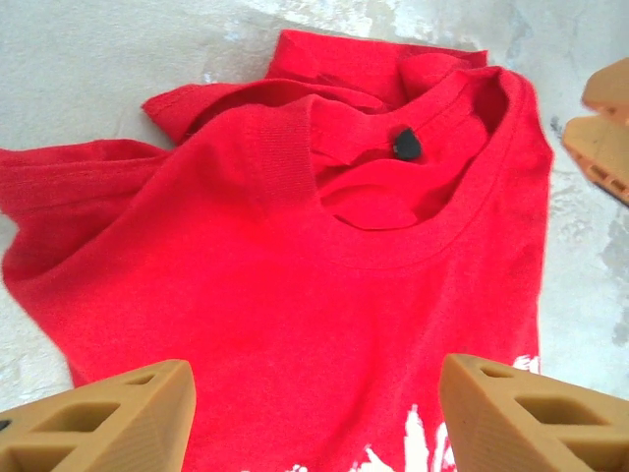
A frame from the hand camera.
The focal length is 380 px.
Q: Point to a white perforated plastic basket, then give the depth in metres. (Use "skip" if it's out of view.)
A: skip
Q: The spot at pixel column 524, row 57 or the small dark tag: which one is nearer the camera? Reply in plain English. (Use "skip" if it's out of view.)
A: That's the small dark tag.
